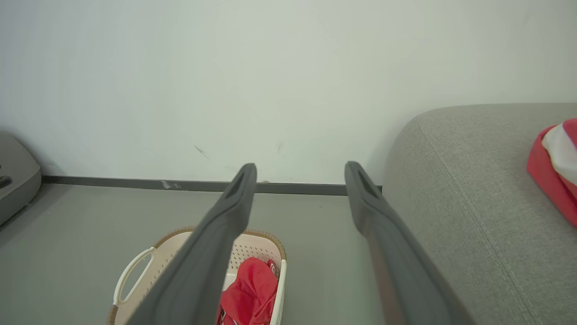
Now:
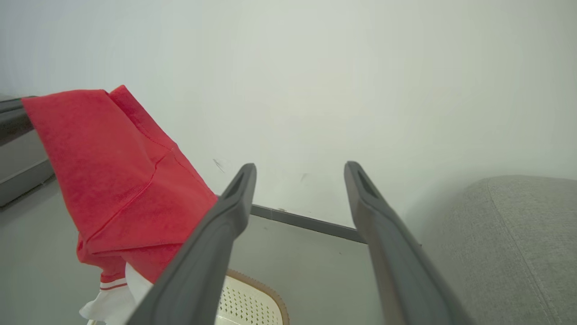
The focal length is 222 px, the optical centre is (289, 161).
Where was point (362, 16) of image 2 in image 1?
out of view
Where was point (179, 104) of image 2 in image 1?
[156, 101]
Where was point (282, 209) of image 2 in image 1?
[266, 181]
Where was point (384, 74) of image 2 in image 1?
[329, 47]
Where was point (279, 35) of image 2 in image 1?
[238, 25]
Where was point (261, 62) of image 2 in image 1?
[226, 50]
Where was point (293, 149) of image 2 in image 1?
[267, 123]
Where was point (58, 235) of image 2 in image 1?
[57, 247]
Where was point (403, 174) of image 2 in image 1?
[359, 128]
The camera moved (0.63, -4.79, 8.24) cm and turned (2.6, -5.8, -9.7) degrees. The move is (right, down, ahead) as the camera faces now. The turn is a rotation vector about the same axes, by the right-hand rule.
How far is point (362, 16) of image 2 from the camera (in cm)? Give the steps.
In image 1: out of view, so can't triangulate
Depth by eye ≈ 32.8 cm
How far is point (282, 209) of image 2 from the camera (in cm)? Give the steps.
In image 1: (266, 181)
Lens distortion: small
Corrected for the turn = (266, 181) rotated by (-2.6, 5.8, 9.7) degrees = (285, 189)
Disparity in y = 189 - 209 = -20 px
Pixels from centre = 189 - 161 = 28 px
Depth = (focal length × move down - pixels from centre × move ahead) / disparity = (222 × (-4.79) - 28 × 8.24) / (-20) = (-1063.38 - 230.72) / (-20) = -1294.1 / (-20) = 64.7 cm
